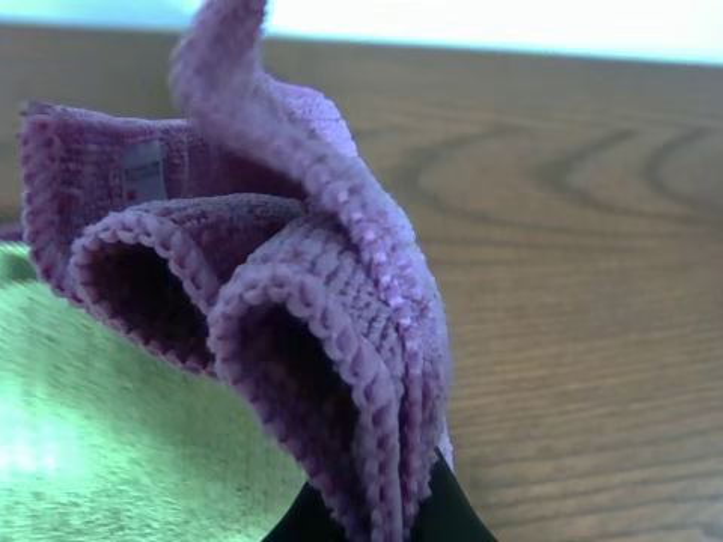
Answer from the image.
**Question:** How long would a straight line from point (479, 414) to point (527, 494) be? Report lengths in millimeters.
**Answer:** about 51 mm

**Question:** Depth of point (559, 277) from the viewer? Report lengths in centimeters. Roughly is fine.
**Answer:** about 31 cm

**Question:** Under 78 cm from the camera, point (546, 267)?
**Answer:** yes

